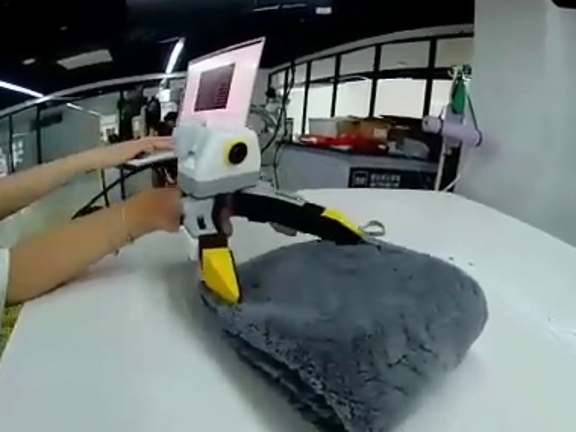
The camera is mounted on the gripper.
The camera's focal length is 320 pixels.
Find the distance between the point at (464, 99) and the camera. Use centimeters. 198.8
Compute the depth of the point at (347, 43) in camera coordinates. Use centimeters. 434.8
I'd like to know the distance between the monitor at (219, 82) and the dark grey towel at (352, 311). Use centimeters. 68.3
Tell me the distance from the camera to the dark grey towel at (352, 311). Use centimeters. 19.9
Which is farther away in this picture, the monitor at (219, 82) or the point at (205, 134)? monitor at (219, 82)
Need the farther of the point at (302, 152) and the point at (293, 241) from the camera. point at (302, 152)
